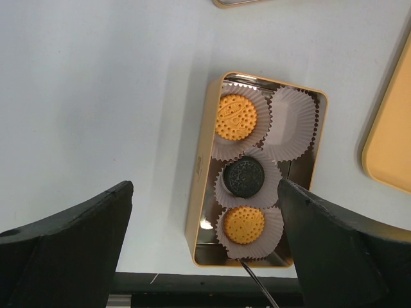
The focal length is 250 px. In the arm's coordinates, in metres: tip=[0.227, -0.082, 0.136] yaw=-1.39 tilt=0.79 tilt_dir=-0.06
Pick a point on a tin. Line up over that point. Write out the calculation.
Tin: at (198, 193)
Where the gripper would land: (178, 159)
Gap right in the image: about 0.015 m
Gap up in the image: about -0.032 m
Image right, in the arm's axes = (cos(yaw), sin(yaw)) = (cos(-1.39), sin(-1.39)) = (0.180, -0.984)
Image up, in the arm's axes = (-sin(yaw), cos(yaw)) = (0.984, 0.180)
Move = gap right * image right + gap up * image up = 0.015 * (0.180, -0.984) + (-0.032) * (0.984, 0.180) = (-0.029, -0.021) m
Target = tip + move = (0.227, -0.082) + (-0.029, -0.021) = (0.198, -0.103) m
Length of the move = sqrt((-0.029)^2 + (-0.021)^2) = 0.036 m
Lined up before the move (within 0.02 m)? 0.036 >= 0.02, so no
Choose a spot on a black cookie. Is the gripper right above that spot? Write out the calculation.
Black cookie: at (243, 176)
Where the gripper would land: (178, 159)
Gap right in the image: about 0.069 m
Gap up in the image: about -0.020 m
Image right, in the arm's axes = (cos(yaw), sin(yaw)) = (cos(-1.39), sin(-1.39)) = (0.180, -0.984)
Image up, in the arm's axes = (-sin(yaw), cos(yaw)) = (0.984, 0.180)
Move = gap right * image right + gap up * image up = 0.069 * (0.180, -0.984) + (-0.020) * (0.984, 0.180) = (-0.007, -0.071) m
Target = tip + move = (0.227, -0.082) + (-0.007, -0.071) = (0.220, -0.153) m
Length of the move = sqrt((-0.007)^2 + (-0.071)^2) = 0.071 m
Lined up (within 0.02 m)? 0.071 >= 0.02, so no
